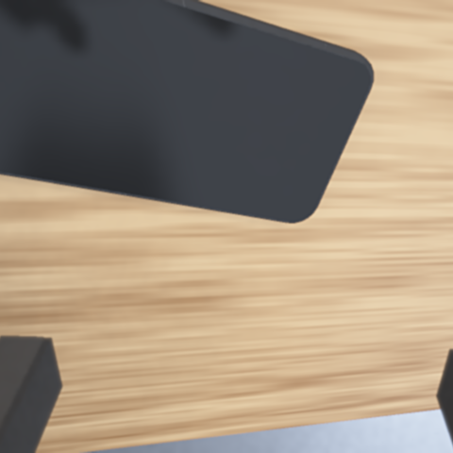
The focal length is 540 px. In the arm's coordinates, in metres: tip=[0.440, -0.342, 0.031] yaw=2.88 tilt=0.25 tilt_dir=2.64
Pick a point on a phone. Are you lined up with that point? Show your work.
Phone: at (127, 99)
Going straight down, the gripper lands at: (181, 119)
Error right in the picture ≈ -0.017 m
Error up in the picture ≈ 0.008 m
Picture right, in the arm's axes = (cos(yaw), sin(yaw)) = (cos(2.88), sin(2.88)) = (-0.966, 0.259)
Picture up, in the arm's axes = (-sin(yaw), cos(yaw)) = (-0.259, -0.966)
Move = error right · picture right + error up · picture up = -0.017 · (-0.966, 0.259) + 0.008 · (-0.259, -0.966) = (0.014, -0.012) m
New position = tip + move = (0.440, -0.342) + (0.014, -0.012) = (0.454, -0.354) m
Length of the move = √(0.014² + (-0.012)²) = 0.018 m
Lined up (within 0.02 m)? 0.018 < 0.02, so yes
